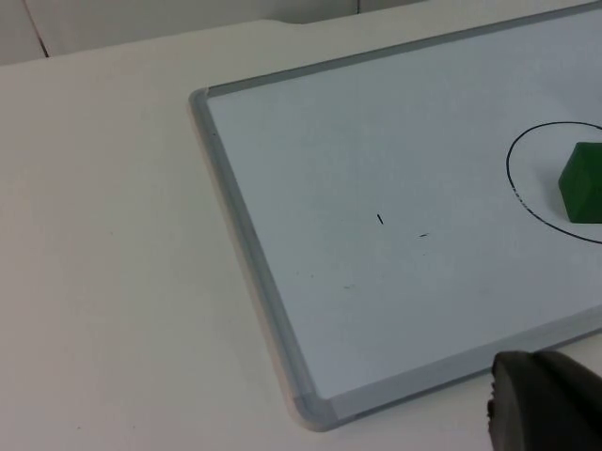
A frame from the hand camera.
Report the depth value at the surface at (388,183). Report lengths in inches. 20.7 in
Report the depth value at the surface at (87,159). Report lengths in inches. 21.9 in
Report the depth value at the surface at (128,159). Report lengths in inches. 21.8 in
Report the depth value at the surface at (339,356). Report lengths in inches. 16.3 in
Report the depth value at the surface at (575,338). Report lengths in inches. 16.7 in
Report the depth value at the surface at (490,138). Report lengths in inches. 22.1 in
